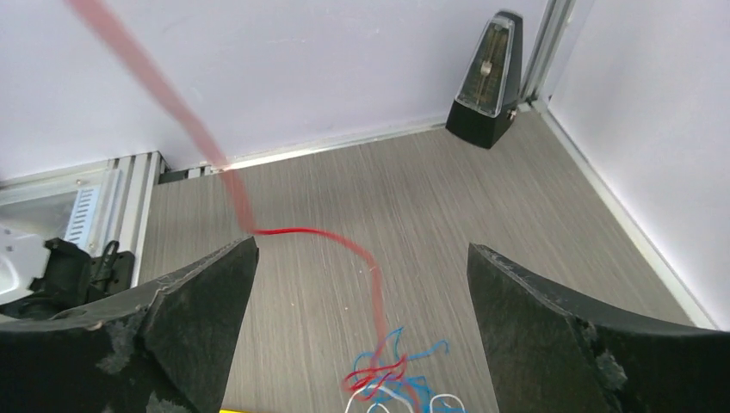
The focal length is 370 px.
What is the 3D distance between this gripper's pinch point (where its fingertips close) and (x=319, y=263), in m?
0.397

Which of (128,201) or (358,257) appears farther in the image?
(128,201)

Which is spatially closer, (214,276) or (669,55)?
(214,276)

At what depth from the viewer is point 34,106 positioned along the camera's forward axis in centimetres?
56.8

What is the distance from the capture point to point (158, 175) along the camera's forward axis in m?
0.673

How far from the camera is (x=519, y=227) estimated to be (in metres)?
0.549

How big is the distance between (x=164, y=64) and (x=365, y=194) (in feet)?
1.194

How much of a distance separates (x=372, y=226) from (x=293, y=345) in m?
0.201

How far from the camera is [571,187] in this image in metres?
0.586

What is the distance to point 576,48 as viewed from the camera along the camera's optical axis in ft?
1.985

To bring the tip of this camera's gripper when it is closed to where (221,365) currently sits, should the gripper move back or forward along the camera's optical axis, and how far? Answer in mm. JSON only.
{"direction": "back", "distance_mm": 32}

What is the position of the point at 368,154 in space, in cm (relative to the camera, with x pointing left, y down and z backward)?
(-0.2, -9.3, -65.3)

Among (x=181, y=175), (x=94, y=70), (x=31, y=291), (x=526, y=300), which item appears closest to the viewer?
(x=526, y=300)

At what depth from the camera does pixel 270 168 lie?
2.126 feet

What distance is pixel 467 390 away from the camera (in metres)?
0.430

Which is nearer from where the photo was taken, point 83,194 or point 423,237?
point 423,237

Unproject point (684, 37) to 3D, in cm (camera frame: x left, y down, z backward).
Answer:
(-37.2, -19.9, -43.2)

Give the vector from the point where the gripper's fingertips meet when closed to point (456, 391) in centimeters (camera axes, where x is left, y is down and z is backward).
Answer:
(-10.7, 19.7, -27.9)

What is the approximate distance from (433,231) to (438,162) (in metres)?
0.138

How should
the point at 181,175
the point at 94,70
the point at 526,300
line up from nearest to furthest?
the point at 526,300, the point at 94,70, the point at 181,175

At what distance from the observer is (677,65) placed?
1.463 ft

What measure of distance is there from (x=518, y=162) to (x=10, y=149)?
850mm

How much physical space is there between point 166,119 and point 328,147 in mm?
281

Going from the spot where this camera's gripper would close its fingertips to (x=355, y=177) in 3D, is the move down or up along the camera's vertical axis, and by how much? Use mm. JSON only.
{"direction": "up", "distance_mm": 67}

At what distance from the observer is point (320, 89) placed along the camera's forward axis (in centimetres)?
65.2

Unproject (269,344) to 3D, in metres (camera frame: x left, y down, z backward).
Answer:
(0.125, 0.175, -0.474)

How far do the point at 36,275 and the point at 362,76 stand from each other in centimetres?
52.3
